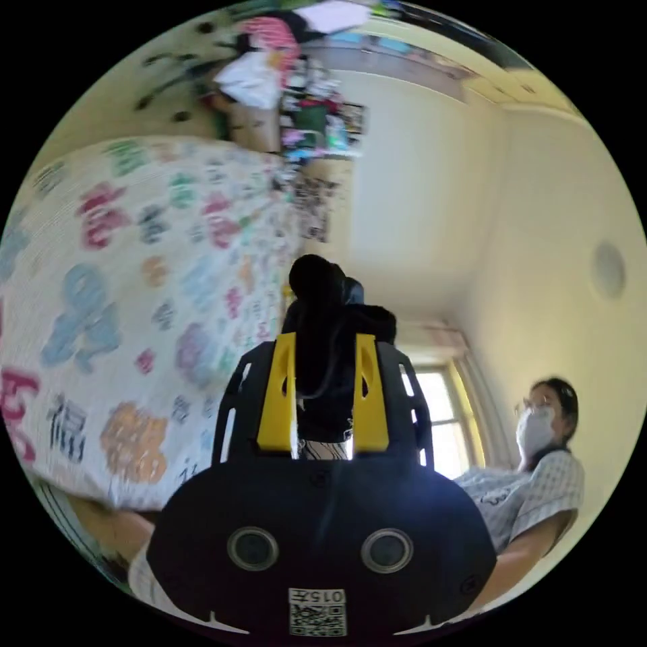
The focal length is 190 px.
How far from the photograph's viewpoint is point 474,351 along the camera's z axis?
208.3 centimetres

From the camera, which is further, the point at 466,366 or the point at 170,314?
the point at 466,366

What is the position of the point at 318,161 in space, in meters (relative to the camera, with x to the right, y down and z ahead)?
(-0.063, -1.398, 1.186)

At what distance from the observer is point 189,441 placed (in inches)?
12.02

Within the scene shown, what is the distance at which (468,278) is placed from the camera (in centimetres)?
218.5

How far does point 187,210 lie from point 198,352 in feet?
1.120

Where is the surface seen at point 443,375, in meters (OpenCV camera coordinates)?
(1.548, 0.587, 2.180)

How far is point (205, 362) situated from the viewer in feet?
1.396

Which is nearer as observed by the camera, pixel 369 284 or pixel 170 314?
pixel 170 314

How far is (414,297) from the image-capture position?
243.0 cm

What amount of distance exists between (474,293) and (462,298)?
10.11 inches

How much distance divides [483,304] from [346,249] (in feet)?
6.239

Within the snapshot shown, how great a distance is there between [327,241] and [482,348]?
2.291 meters

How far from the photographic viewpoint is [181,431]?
0.288m

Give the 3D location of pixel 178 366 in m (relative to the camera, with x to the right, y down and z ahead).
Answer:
(-0.304, 0.075, 0.314)

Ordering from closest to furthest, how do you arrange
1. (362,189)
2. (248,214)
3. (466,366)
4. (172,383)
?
1. (172,383)
2. (248,214)
3. (362,189)
4. (466,366)

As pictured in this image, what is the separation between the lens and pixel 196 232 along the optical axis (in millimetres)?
360

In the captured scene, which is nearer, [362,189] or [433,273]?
[362,189]

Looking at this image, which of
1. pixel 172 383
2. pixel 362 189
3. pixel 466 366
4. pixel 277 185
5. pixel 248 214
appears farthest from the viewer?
pixel 466 366

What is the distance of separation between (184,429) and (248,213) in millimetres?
785

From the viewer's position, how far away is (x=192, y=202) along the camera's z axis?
1.054 feet

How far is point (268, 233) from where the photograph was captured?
95.5cm

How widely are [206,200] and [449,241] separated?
246.4cm
